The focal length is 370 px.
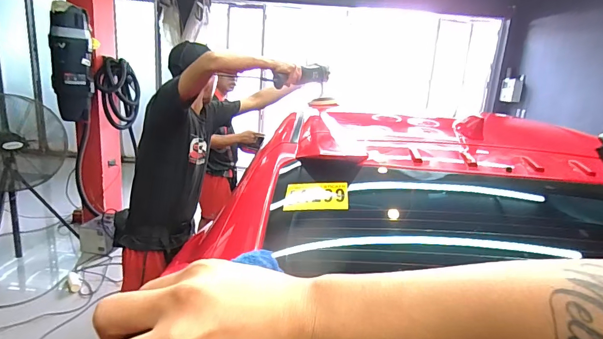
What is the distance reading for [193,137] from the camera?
1317 millimetres

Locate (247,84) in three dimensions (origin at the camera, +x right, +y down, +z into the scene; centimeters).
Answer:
(-35.9, -56.3, 242.8)

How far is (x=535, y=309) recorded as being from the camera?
0.160 m

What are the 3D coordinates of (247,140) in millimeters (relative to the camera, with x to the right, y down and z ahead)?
(-353, -191, 2407)

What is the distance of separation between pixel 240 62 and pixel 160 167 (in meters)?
0.465

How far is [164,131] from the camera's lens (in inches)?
49.05

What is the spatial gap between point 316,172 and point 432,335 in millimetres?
800

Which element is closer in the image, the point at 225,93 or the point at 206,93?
the point at 206,93

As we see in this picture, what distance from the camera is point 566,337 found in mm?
149

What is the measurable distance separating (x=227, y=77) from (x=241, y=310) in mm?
2302

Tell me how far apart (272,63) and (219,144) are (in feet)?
4.197

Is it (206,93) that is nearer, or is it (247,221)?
(247,221)

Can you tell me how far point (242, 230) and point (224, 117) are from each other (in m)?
0.843

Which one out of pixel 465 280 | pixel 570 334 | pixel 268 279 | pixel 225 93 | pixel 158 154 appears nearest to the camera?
pixel 570 334

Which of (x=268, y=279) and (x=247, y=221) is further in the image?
(x=247, y=221)

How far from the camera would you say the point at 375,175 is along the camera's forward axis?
913 millimetres

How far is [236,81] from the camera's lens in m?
2.389

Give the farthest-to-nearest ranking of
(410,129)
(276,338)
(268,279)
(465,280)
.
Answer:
(410,129)
(268,279)
(276,338)
(465,280)

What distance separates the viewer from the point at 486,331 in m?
0.169

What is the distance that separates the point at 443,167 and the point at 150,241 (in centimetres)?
101.5

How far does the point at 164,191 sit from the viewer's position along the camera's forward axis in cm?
129.1

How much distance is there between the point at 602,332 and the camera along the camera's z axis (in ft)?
0.468

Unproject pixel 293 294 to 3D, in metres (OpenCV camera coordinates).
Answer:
(-0.005, 0.076, 0.225)
